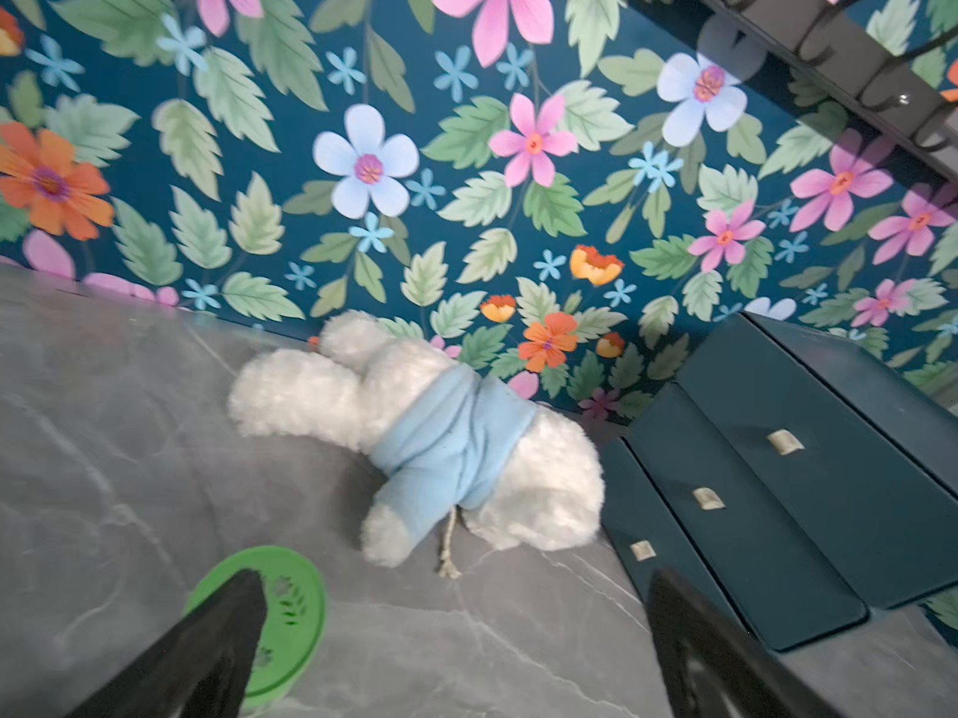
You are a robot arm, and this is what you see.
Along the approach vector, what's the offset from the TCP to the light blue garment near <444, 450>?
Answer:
176 millimeters.
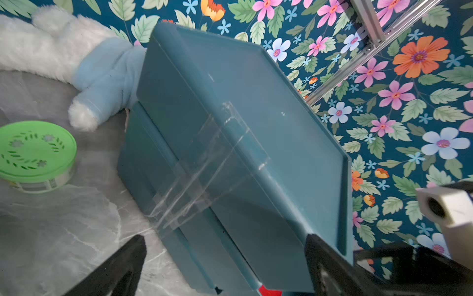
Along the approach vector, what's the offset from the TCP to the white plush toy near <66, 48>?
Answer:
209 millimeters.
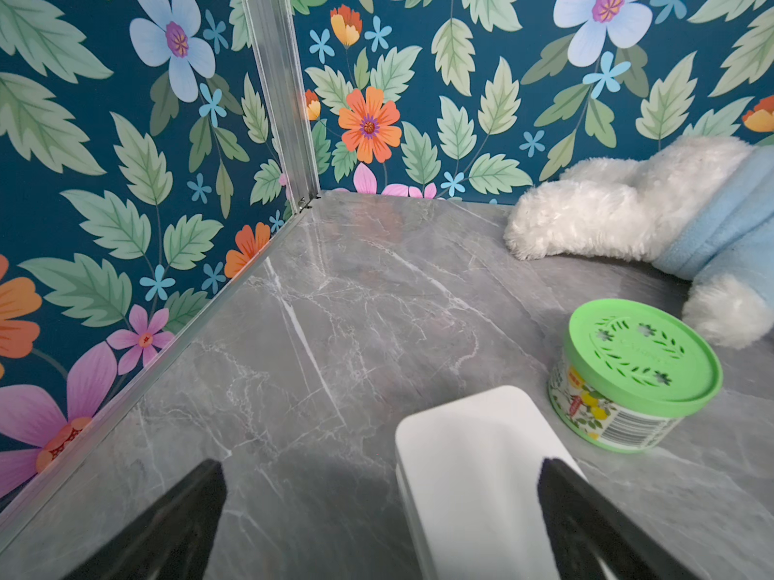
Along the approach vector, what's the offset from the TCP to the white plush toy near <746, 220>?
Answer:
149 millimeters.
